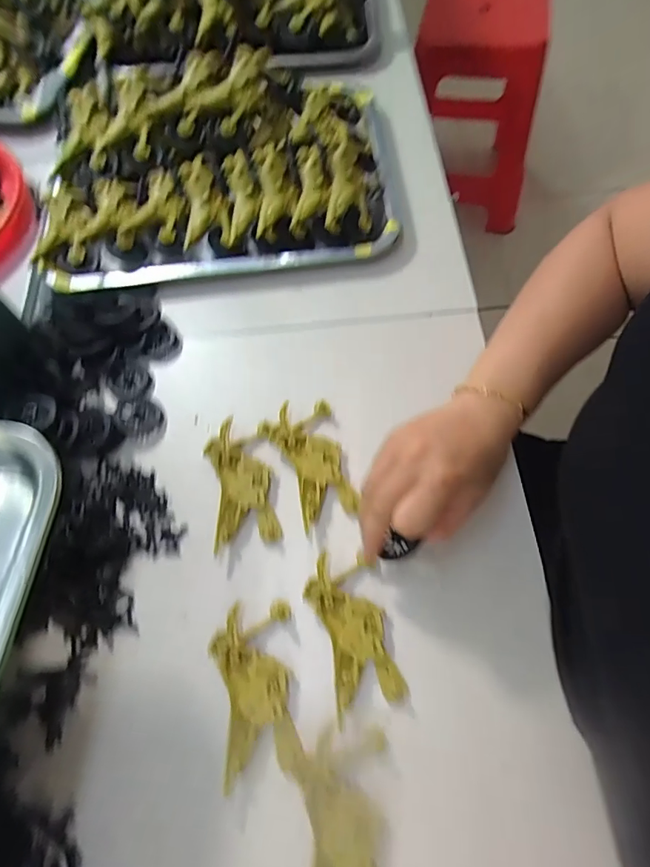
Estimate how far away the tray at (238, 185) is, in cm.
47.6
